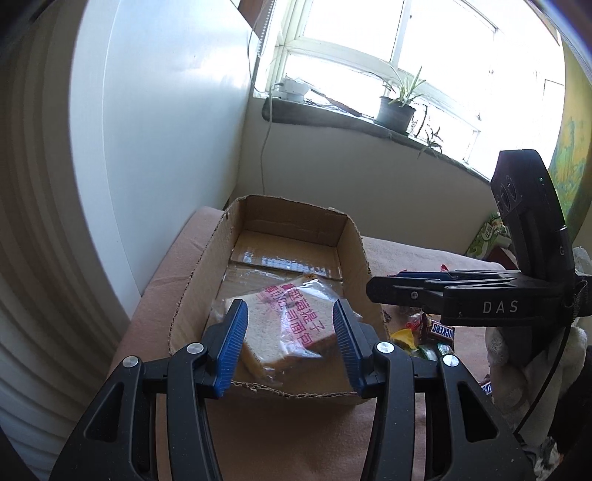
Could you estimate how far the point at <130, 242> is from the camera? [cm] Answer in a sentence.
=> The distance between the lens and the point at <130, 242> is 19.2 cm.
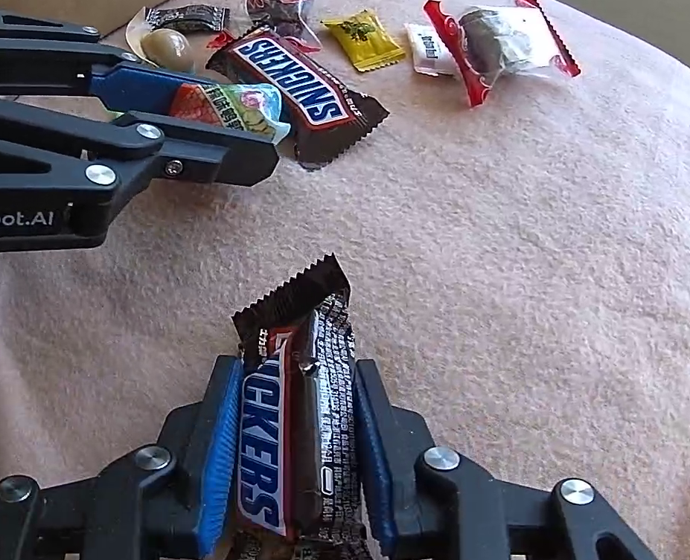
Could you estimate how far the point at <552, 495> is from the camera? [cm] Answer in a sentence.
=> The distance between the lens and the point at <552, 495> is 7.3 cm.
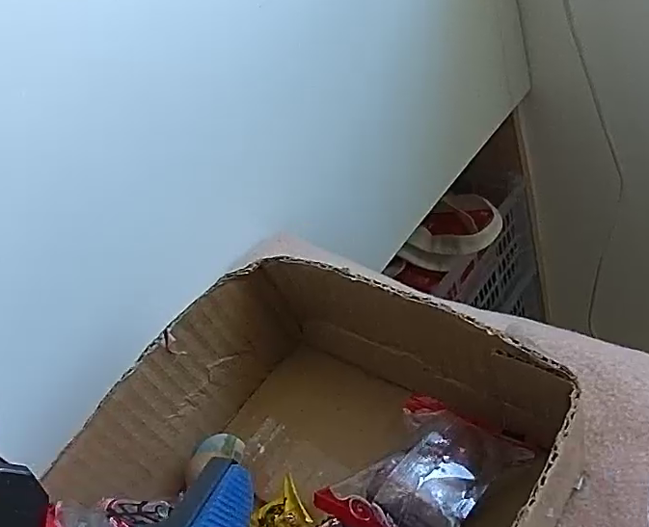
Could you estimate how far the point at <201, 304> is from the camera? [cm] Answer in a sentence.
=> The distance between the lens and the point at <201, 304> is 26.5 cm.
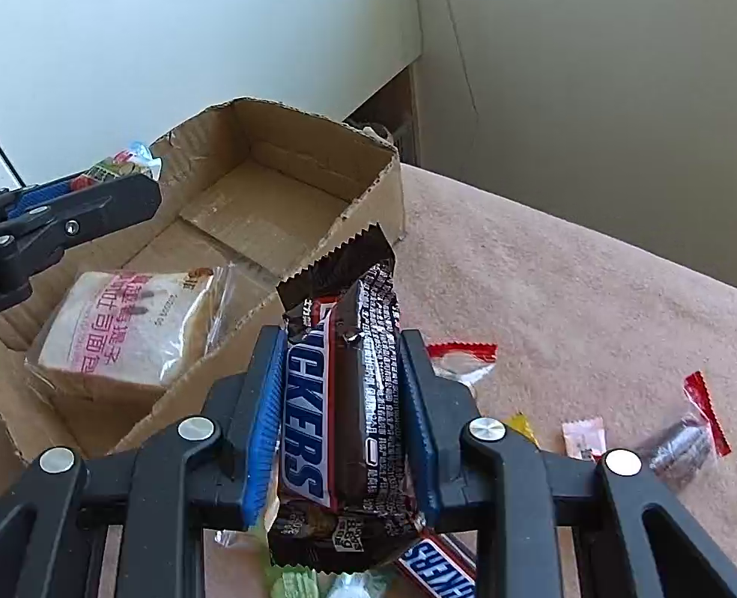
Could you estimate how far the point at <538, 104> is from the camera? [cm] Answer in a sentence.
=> The distance between the lens and the point at <538, 104> is 62.4 cm.
